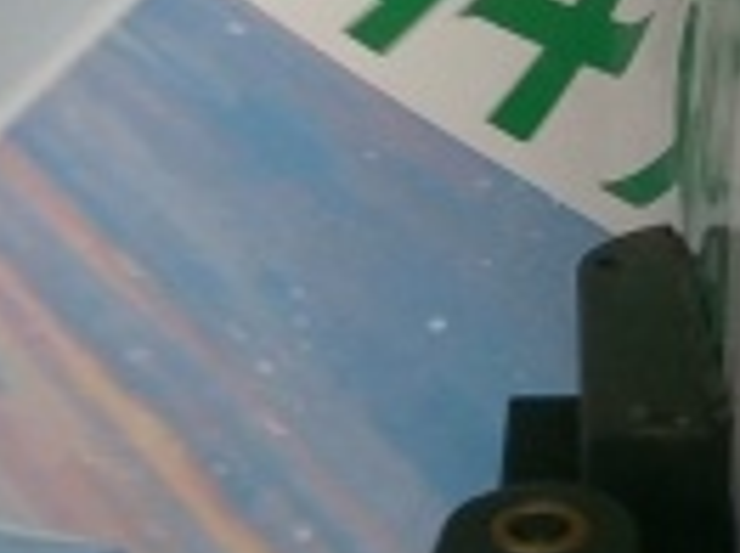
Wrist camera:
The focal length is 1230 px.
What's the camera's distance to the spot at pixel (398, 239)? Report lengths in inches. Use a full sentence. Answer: The spot at pixel (398, 239) has a depth from the camera of 7.4 inches.
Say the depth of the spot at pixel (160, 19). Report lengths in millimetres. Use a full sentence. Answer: The z-distance from the camera to the spot at pixel (160, 19) is 223 millimetres.
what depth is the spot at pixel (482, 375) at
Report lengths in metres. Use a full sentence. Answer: The spot at pixel (482, 375) is at a depth of 0.175 metres.
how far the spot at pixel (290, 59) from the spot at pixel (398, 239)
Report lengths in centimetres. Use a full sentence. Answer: The spot at pixel (290, 59) and the spot at pixel (398, 239) sit about 4.1 centimetres from each other.
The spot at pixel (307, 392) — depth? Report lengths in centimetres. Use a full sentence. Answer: From where the picture was taken, the spot at pixel (307, 392) is about 18.3 centimetres away.
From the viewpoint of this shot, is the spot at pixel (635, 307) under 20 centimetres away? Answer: Yep.
